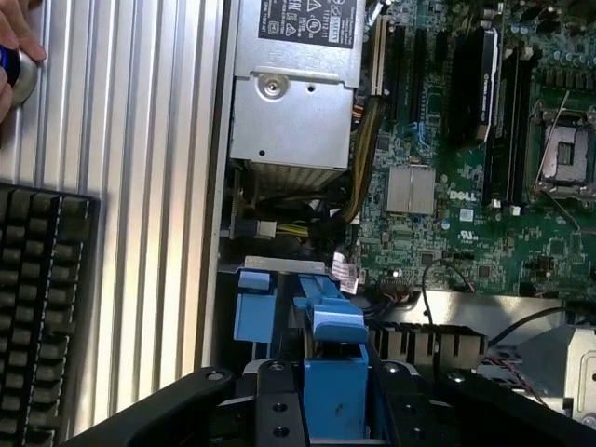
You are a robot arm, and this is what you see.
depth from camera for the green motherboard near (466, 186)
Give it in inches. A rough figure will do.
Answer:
14 in
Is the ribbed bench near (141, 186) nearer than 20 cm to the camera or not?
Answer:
No
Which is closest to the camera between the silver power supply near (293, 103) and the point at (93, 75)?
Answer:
The silver power supply near (293, 103)
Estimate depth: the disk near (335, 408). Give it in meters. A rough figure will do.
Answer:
0.11 m
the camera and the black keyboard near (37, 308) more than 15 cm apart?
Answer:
Yes
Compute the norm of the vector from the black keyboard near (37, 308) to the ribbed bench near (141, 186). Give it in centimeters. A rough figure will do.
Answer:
14 cm
